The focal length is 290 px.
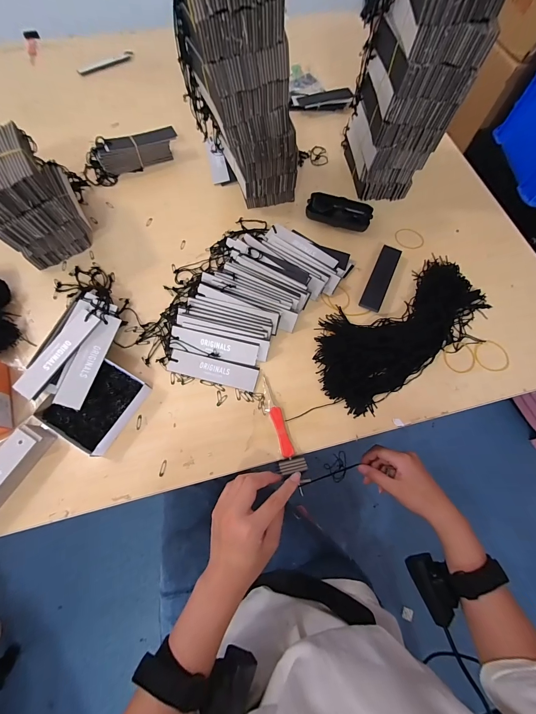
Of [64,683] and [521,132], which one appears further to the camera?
[64,683]

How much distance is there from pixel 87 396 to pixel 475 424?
4.249ft

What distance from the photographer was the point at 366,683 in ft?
0.82

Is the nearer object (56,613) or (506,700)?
(506,700)

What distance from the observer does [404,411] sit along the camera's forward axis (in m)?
0.39

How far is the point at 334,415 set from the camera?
389 millimetres

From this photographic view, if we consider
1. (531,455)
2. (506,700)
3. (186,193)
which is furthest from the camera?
(531,455)

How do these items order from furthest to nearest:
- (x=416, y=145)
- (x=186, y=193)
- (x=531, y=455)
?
(x=531, y=455) > (x=186, y=193) > (x=416, y=145)

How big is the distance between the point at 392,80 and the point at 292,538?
2.338 feet

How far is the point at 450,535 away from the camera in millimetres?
359

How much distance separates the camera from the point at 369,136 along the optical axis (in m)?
0.46

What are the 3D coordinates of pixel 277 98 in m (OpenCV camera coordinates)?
(0.012, -0.322, 0.357)

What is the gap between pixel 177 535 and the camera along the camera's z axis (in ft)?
1.58

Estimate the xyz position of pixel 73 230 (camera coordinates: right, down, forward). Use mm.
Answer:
(-292, -191, 432)

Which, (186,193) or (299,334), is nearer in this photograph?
(299,334)

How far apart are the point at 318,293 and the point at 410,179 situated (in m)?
0.28

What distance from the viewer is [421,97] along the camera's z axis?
1.252ft

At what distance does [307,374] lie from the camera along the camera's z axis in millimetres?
409

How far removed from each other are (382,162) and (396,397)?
37.7cm

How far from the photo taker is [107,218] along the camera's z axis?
50.4cm

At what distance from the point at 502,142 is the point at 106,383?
109.2cm

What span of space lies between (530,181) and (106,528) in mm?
1513

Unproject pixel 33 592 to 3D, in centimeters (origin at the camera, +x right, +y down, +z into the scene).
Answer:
(-73.6, 74.0, 90.4)
